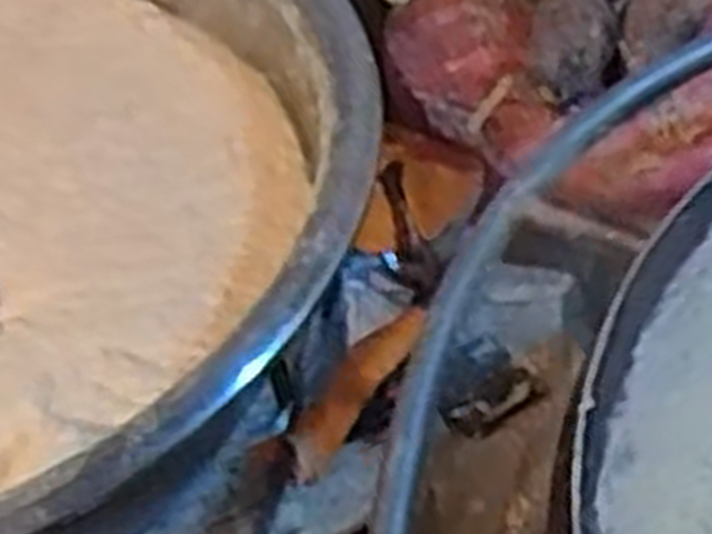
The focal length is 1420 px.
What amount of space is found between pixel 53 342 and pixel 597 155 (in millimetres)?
379

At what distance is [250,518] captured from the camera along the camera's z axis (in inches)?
33.45

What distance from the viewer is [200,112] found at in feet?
3.133

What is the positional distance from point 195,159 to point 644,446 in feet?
1.379

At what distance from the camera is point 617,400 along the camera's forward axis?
2.051 ft

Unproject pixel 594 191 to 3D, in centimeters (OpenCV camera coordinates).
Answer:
(16.3, -5.1, 96.3)

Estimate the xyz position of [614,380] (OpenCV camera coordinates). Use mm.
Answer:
(116, 51, 632)

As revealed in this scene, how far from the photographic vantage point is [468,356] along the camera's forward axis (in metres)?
0.908

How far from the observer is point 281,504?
33.29 inches

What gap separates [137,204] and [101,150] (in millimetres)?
58

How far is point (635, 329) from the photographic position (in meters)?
0.654

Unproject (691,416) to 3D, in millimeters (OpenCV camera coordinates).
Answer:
(148, 66, 615)

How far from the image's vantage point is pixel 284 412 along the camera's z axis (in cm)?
90.1

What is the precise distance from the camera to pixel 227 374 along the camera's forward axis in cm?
69.8

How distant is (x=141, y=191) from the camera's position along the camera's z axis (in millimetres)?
910

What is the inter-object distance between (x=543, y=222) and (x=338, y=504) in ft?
0.752
